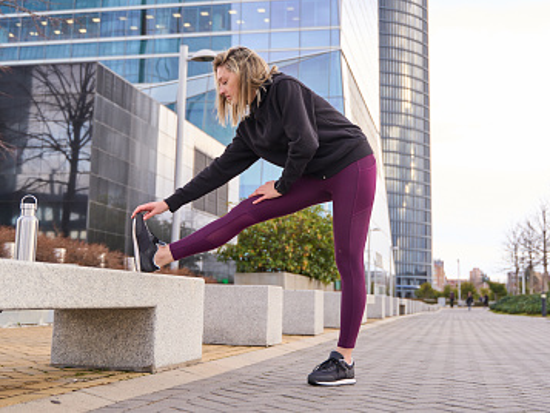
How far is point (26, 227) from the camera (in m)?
3.332
